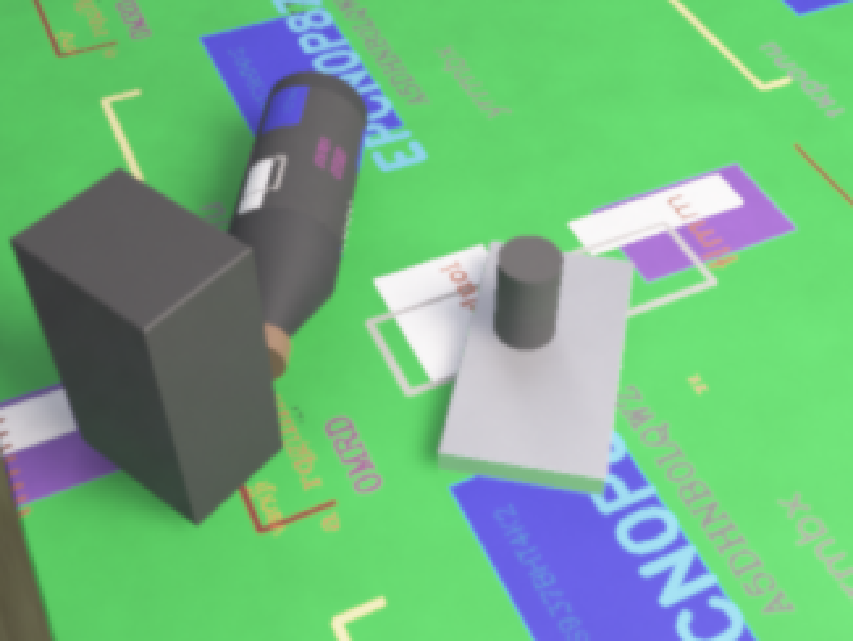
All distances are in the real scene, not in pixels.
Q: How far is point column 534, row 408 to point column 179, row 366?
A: 18 cm
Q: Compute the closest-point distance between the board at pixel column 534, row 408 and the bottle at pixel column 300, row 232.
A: 7 cm
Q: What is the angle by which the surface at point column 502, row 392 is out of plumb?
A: 90°
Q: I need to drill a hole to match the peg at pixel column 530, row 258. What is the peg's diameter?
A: 3 cm
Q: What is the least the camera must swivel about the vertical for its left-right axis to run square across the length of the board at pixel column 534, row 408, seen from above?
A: 12°
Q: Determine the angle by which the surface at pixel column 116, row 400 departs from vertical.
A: 0°
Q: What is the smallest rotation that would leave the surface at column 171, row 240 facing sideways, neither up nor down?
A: 90°
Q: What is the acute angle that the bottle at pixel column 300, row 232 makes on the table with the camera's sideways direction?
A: 85°
